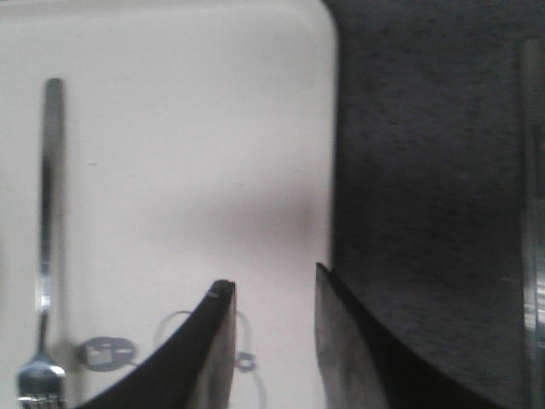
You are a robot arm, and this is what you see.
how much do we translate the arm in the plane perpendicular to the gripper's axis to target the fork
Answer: 11.4 centimetres left, 8.4 centimetres down
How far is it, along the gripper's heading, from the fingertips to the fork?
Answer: 6.1 centimetres
